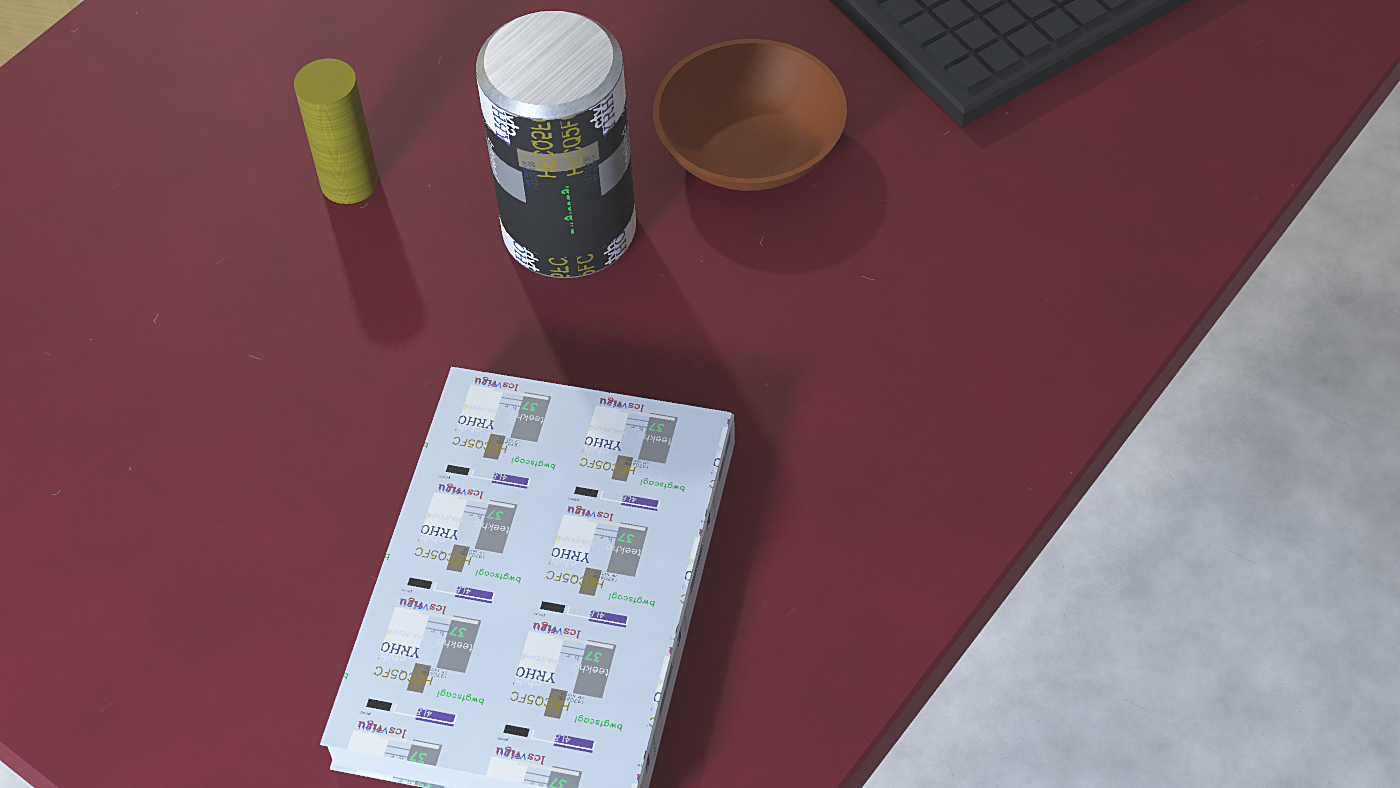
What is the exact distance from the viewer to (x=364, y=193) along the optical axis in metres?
1.07

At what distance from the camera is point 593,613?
907mm

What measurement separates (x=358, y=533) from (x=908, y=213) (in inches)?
12.33

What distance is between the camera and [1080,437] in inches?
38.58

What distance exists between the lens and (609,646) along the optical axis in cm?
89.7

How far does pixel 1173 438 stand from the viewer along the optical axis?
1872 millimetres

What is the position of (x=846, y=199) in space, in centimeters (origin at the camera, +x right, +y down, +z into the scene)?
(7.3, -9.7, 106.5)

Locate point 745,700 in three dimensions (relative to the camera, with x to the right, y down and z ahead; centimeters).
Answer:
(1.9, 13.0, 90.8)

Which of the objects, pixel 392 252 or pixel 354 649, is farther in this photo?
pixel 392 252

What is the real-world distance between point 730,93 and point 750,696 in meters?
0.34

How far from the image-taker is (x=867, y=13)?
3.669ft

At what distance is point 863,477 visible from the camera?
971 millimetres

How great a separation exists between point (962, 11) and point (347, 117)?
0.32m

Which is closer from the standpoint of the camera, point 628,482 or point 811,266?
point 628,482

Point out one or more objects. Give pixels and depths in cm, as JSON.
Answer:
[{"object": "bowl", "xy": [749, 113], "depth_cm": 109.4}]

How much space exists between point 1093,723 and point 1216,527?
0.22 meters

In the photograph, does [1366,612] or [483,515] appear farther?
[1366,612]

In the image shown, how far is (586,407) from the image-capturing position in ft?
3.17
